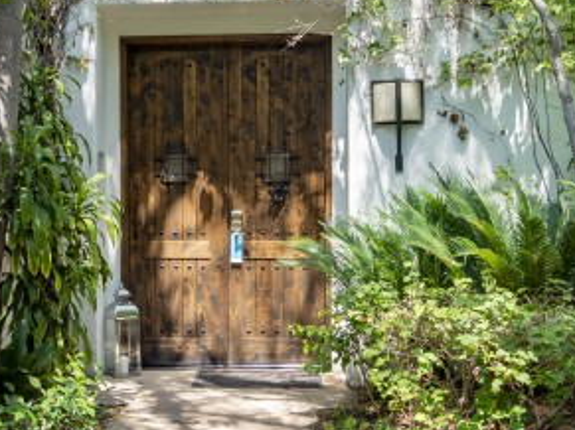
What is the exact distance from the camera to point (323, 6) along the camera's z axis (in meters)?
6.78

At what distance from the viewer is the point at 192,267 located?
7.05 meters

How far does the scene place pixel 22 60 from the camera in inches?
208

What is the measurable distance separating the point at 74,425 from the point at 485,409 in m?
1.94

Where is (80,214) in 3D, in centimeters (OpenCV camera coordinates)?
(-115, -1, 517)

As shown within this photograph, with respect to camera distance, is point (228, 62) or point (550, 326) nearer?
point (550, 326)

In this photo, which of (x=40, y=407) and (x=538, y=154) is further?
(x=538, y=154)

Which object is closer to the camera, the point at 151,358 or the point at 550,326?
the point at 550,326

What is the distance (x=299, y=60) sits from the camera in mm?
7077

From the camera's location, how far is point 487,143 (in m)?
6.68

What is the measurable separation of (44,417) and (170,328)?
2.76 meters

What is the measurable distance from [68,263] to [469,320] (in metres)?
2.16

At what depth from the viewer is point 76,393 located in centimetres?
455

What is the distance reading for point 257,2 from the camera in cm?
667

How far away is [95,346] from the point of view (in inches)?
258

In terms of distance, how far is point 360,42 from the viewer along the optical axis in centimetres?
666

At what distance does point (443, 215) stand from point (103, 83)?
271 centimetres

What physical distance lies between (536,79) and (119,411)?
357cm

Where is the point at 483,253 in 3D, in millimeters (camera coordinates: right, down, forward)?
(1043, 206, 5170)

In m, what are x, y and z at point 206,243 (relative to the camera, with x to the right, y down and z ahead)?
(-0.61, 0.21, 7.03)

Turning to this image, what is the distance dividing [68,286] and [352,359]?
157cm
